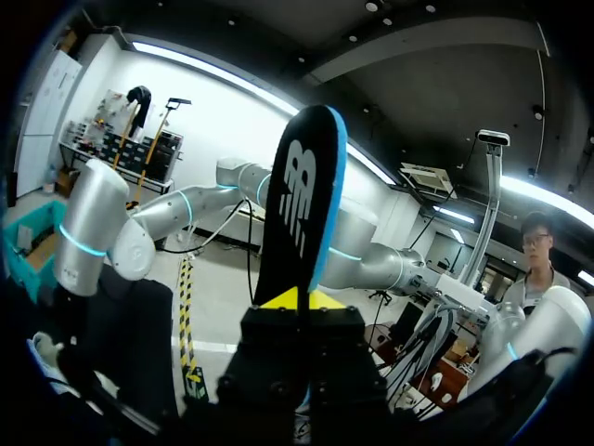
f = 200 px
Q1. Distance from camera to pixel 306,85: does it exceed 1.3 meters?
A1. Yes

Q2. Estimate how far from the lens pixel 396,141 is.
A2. 3.92 meters

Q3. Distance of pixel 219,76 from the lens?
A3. 2.35 meters

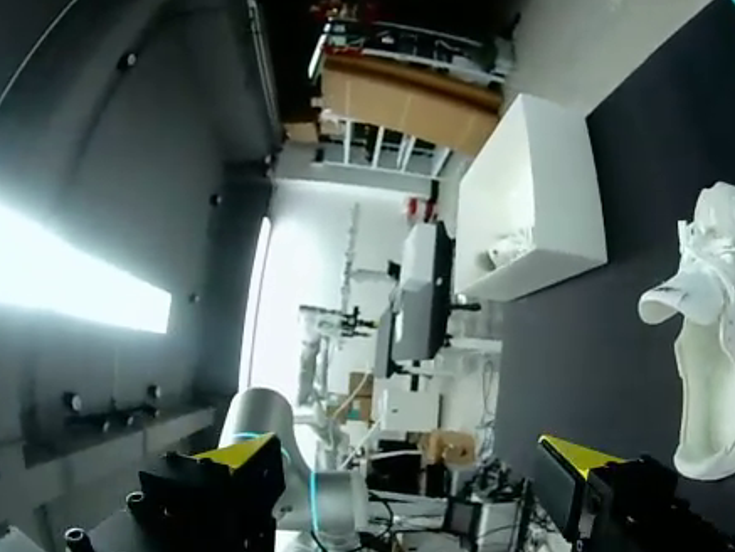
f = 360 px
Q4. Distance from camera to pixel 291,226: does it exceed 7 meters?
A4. No

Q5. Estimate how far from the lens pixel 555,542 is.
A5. 1.24 meters

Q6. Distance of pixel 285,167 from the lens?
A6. 5.17 meters

